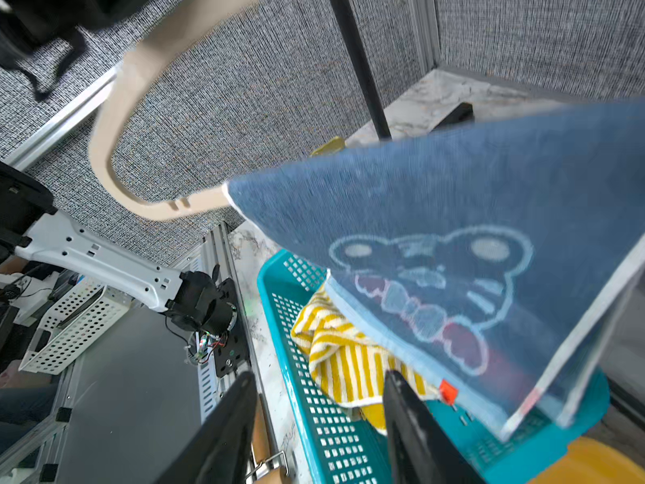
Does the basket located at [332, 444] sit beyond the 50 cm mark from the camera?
No.
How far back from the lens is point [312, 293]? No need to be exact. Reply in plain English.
About 51 cm from the camera.
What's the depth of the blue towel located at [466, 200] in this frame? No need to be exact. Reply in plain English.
Looks like 14 cm.
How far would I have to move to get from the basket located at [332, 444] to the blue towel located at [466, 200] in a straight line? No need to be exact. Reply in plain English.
Approximately 29 cm.
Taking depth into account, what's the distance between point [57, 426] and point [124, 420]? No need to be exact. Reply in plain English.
Roughly 23 cm in a straight line.
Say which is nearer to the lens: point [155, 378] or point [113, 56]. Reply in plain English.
Point [113, 56] is nearer the lens.
